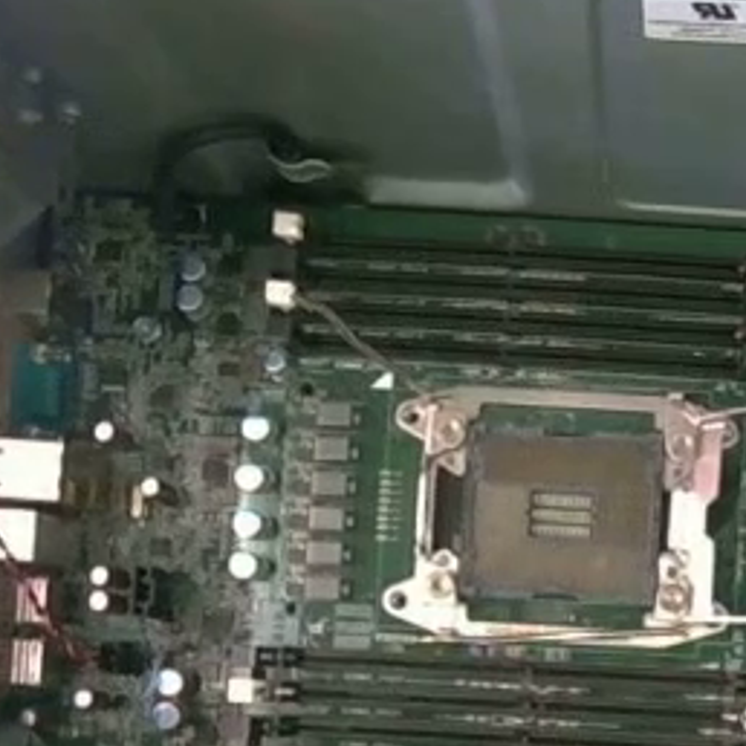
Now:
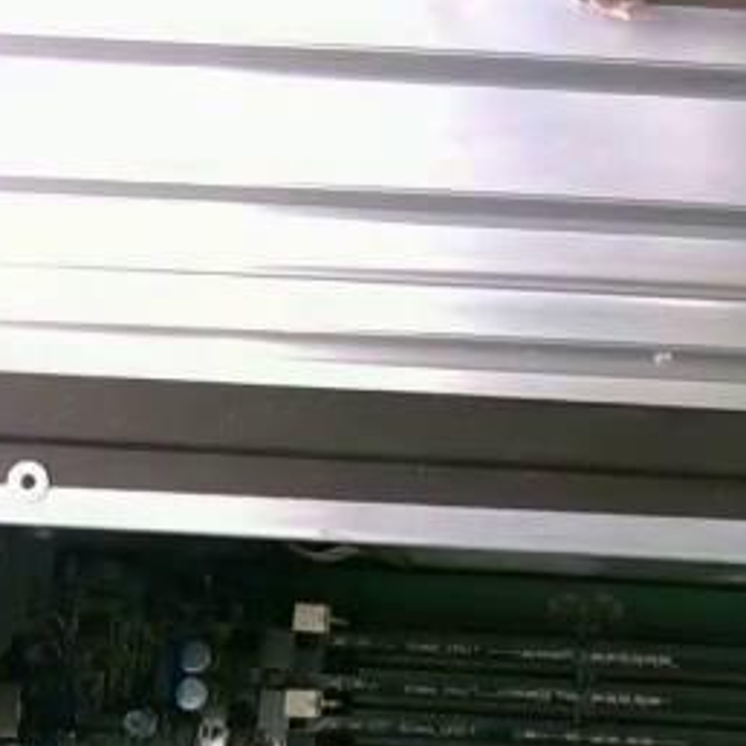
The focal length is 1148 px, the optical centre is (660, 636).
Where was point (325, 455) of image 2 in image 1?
out of view
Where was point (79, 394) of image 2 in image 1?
out of view
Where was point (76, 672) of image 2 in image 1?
[94, 289]
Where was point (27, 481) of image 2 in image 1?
out of view
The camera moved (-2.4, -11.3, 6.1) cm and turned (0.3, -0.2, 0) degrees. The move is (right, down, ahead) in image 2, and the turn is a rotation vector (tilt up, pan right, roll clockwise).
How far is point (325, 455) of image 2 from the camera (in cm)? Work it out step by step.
Same point in image 1: out of view, so can't triangulate
Depth ≈ 13.9 cm
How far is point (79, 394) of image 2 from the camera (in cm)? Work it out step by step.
Same point in image 1: out of view, so can't triangulate
Depth ≈ 13.9 cm
